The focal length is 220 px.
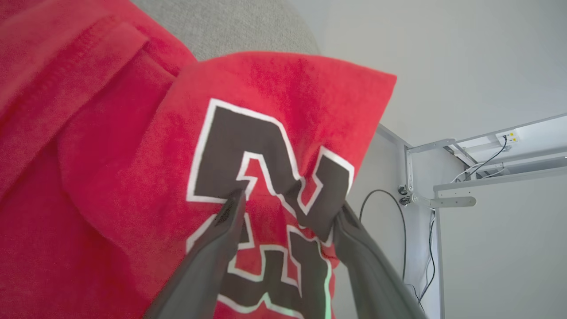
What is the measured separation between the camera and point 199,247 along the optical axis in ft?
0.255

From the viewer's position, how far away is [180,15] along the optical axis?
7.10 inches

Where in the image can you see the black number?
(226,150)

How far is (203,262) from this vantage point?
73mm

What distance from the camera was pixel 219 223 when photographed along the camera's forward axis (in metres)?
0.095

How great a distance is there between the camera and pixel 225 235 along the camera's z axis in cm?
8.5

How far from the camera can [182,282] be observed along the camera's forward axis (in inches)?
2.57
